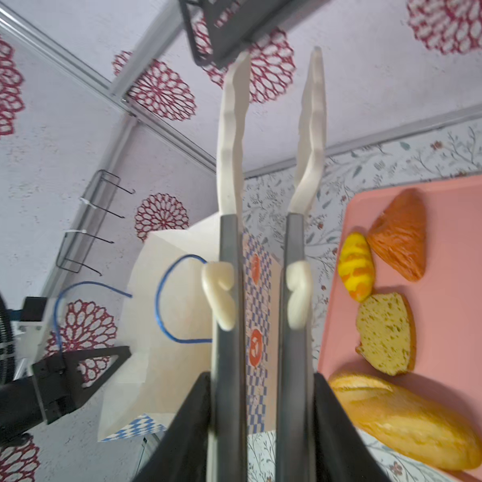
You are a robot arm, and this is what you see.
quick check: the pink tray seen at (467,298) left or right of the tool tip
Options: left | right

right

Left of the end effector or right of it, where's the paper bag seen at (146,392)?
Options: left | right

left

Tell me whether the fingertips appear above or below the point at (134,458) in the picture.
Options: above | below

above

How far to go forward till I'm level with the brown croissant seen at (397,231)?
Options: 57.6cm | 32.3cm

32.3cm

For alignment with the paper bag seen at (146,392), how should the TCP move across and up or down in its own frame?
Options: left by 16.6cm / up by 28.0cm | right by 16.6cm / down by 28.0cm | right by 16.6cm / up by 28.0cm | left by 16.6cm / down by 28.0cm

left by 16.6cm / down by 28.0cm

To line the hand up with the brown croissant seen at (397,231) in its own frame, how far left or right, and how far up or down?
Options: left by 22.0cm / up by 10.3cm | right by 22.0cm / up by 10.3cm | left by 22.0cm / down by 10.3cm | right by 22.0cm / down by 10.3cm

right by 22.0cm / down by 10.3cm

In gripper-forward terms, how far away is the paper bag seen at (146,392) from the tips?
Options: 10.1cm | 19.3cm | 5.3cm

19.3cm

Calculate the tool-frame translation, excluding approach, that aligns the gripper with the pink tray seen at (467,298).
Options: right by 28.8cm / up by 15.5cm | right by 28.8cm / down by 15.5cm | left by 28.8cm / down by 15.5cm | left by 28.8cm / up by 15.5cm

right by 28.8cm / down by 15.5cm

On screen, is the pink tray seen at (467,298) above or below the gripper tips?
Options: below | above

above

